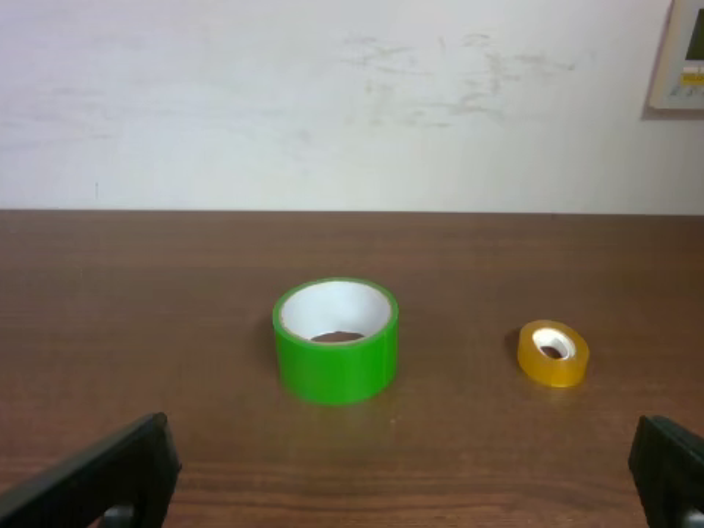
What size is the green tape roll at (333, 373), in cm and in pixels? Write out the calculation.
True size ≈ 9.9 cm
Edges: (335, 277), (335, 404)
Apparent size = 404 − 277 = 127 px
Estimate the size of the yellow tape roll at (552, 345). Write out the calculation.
True size ≈ 5.1 cm
Edges: (518, 345), (586, 362)
Apparent size = √((586 − 518)² + (362 − 345)²) = 70 px
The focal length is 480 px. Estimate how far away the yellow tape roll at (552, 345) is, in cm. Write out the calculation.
Distance from the camera = focal length × true size ÷ apparent size = 480 × 5.1 ÷ 70 = 35.0 cm
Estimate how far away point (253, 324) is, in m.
0.411
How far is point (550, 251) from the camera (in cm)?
54.7
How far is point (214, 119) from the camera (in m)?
0.570
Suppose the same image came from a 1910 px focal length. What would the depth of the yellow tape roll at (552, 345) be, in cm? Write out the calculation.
Distance from the camera = focal length × true size ÷ apparent size = 1910 × 5.1 ÷ 70 = 139.2 cm
